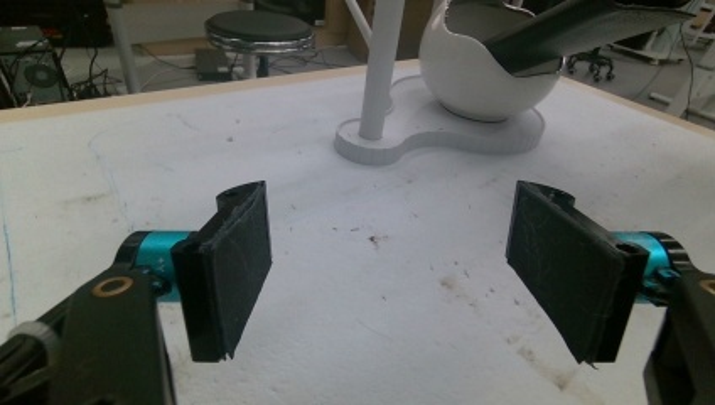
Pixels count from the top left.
Input: Camera-to-point at x=501, y=176 range?
Output: 31.2 centimeters from the camera.
Input: Camera-to-point at x=626, y=296 range?
Output: 7.0 centimeters from the camera.
Input: Camera-to-point at x=370, y=387 range?
Output: 15.6 centimeters from the camera.
Input: Camera-to-point at x=402, y=95 range?
Output: 39.8 centimeters from the camera.
Input: Camera-to-point at x=181, y=360 range?
Output: 15.5 centimeters from the camera.
